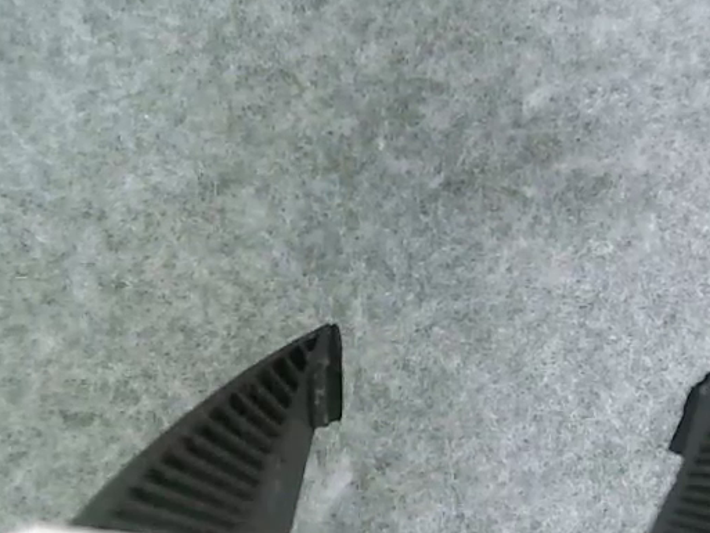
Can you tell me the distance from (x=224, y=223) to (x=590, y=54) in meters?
0.11

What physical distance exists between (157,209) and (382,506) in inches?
3.98

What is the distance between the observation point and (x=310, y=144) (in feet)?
0.56

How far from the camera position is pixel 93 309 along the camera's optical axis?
0.17 m

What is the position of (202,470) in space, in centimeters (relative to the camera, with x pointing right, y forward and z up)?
(-2.1, 9.1, -2.9)

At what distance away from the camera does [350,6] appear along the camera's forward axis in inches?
6.63

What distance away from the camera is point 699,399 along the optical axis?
0.10 meters

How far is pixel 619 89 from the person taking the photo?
0.555ft

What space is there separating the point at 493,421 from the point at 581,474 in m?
0.03

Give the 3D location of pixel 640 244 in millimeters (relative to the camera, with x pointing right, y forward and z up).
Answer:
(80, 171, 6)

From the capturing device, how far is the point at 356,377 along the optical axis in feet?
0.56

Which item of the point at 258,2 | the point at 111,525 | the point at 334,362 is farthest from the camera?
the point at 258,2

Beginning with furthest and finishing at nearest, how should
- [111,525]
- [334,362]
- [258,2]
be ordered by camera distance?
1. [258,2]
2. [334,362]
3. [111,525]

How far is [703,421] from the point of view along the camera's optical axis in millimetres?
99

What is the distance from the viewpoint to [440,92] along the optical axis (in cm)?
16.9

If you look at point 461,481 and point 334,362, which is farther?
point 461,481

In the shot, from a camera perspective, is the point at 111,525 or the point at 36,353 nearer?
the point at 111,525

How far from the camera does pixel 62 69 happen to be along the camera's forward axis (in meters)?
0.17

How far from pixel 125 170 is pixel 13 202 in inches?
1.20

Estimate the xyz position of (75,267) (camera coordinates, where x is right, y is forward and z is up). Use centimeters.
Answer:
(-7.4, 17.1, 0.0)

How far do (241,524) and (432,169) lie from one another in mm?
111

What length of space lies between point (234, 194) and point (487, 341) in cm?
8.0

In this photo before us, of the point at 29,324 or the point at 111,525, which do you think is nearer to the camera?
the point at 111,525
